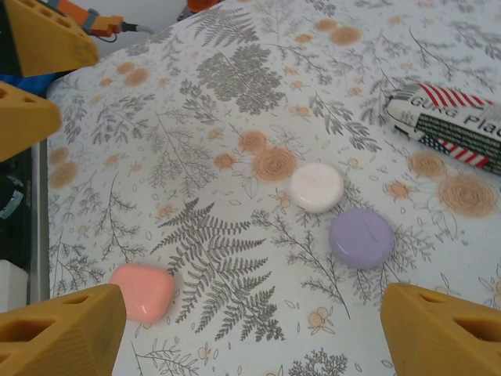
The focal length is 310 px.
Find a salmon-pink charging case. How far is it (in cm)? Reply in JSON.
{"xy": [146, 286], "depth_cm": 25.9}
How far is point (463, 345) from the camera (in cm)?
6.0
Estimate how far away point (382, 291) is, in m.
0.234
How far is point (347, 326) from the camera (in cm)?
22.7
